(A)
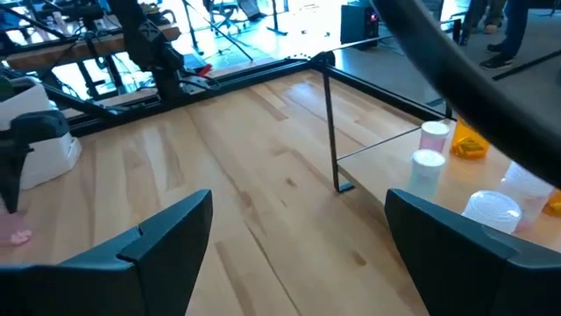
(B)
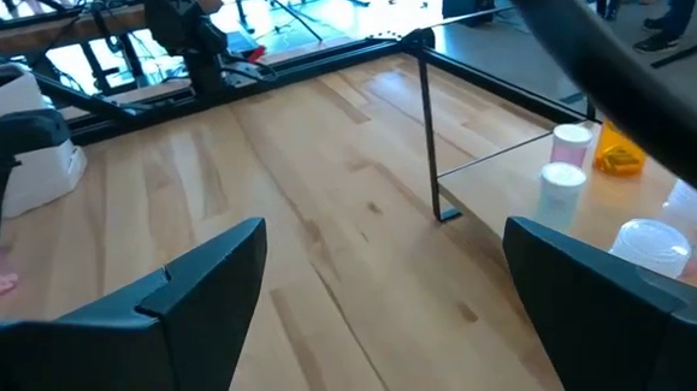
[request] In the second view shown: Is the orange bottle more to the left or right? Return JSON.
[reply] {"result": "right"}
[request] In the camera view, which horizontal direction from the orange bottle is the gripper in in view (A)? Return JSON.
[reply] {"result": "left"}
